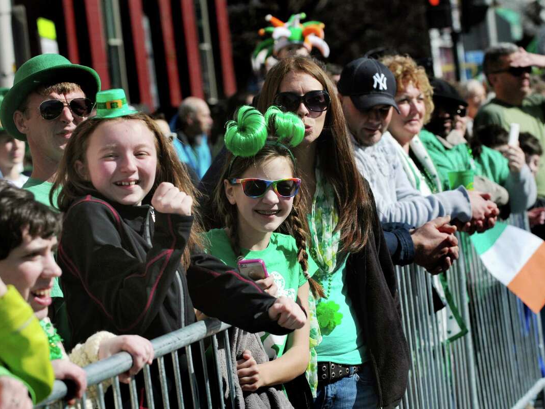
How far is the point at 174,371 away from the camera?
4831 millimetres

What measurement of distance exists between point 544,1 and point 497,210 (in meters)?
67.0

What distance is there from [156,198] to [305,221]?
1.86m

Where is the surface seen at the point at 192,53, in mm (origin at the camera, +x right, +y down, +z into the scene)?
(-1798, -3400, 36800)

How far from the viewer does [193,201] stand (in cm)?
577

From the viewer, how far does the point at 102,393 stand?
4206 millimetres

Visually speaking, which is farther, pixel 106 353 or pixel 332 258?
pixel 332 258

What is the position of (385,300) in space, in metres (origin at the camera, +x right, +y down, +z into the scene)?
(0.47, 0.40, 6.85)

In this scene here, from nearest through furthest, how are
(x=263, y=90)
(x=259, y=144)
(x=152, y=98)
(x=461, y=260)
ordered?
(x=259, y=144) → (x=263, y=90) → (x=461, y=260) → (x=152, y=98)

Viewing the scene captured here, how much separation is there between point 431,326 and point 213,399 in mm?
3140

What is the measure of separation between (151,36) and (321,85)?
29339mm

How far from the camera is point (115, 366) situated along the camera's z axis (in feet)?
13.8

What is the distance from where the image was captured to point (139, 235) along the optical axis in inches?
205

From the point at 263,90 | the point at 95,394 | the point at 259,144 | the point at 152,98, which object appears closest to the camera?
the point at 95,394

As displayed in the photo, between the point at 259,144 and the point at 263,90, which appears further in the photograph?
the point at 263,90

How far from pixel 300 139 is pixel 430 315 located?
2139mm

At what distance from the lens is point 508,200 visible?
10.7 meters

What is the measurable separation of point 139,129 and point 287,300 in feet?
2.46

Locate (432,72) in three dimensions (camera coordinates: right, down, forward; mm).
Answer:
(1164, -962, 11898)

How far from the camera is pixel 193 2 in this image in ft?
124

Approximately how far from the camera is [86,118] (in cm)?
606

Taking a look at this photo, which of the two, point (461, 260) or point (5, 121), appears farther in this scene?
point (461, 260)

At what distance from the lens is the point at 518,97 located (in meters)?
13.1
